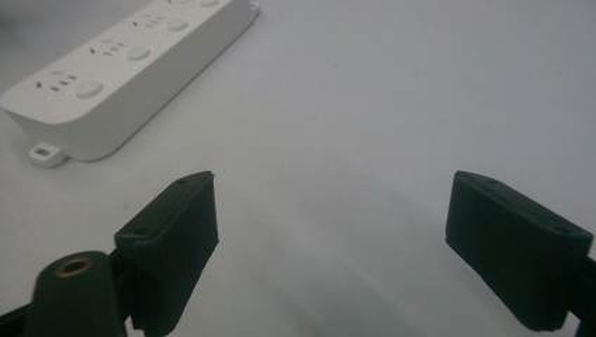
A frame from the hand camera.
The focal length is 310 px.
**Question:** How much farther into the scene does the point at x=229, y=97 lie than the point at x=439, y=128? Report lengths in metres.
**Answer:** 0.033 m.

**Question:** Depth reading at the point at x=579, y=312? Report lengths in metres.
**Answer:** 0.063 m.

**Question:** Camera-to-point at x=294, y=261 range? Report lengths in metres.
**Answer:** 0.141 m.

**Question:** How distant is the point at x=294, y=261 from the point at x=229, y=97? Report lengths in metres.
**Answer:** 0.134 m.

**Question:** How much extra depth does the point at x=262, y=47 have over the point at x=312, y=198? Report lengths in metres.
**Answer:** 0.102 m.

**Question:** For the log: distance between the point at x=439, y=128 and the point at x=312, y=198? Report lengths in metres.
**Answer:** 0.094 m.

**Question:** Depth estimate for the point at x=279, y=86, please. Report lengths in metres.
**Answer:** 0.227 m.

